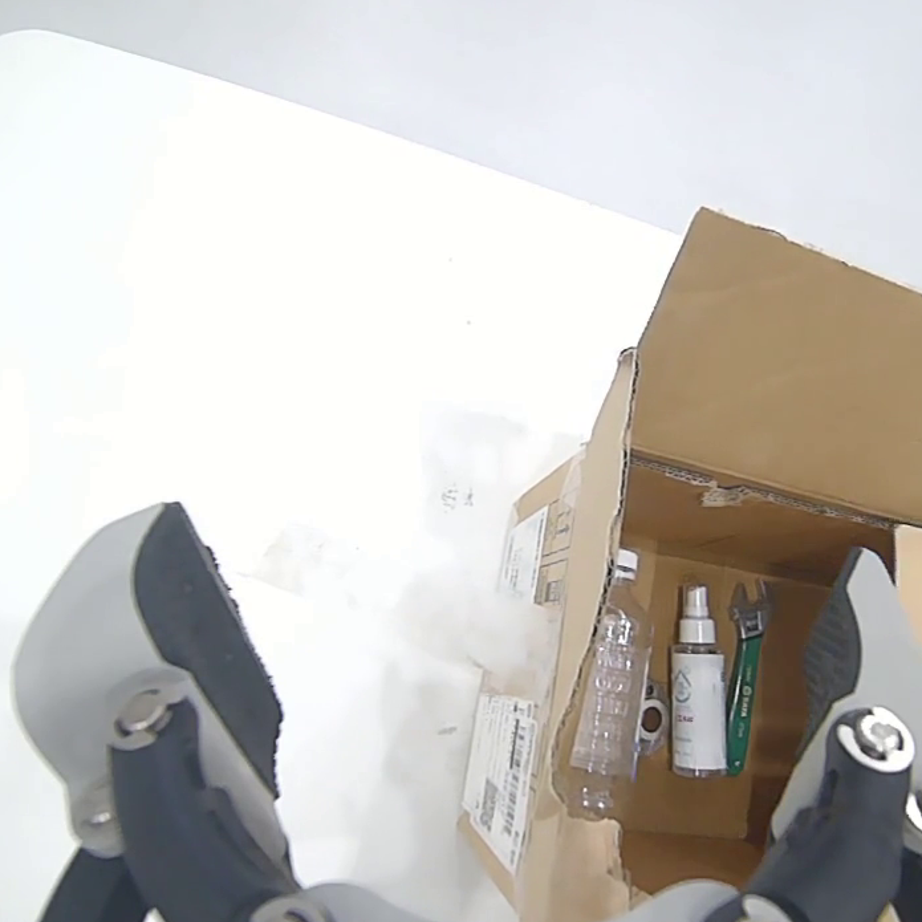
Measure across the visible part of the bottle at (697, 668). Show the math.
Real span: about 13.9 cm
Opposite edges: (696, 584), (699, 776)
Span in the image = sqrt((699 - 696)^2 + (776 - 584)^2) = 192 px
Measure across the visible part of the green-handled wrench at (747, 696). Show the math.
Real span: about 12.8 cm
Opposite edges: (745, 765), (750, 602)
Span in the image = sqrt((750 - 745)^2 + (765 - 602)^2) = 163 px
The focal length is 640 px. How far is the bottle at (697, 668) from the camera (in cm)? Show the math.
Distance from the camera = focal length * real span / span in the image = 640 * 13.9 / 192 = 46.3 cm
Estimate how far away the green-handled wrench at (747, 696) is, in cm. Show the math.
Distance from the camera = focal length * real span / span in the image = 640 * 12.8 / 163 = 50.3 cm
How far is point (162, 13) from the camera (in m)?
1.065
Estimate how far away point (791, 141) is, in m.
1.452
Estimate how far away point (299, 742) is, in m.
0.416
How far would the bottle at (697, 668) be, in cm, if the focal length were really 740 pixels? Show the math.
Distance from the camera = focal length * real span / span in the image = 740 * 13.9 / 192 = 53.6 cm
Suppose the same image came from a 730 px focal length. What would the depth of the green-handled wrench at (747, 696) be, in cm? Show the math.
Distance from the camera = focal length * real span / span in the image = 730 * 12.8 / 163 = 57.3 cm
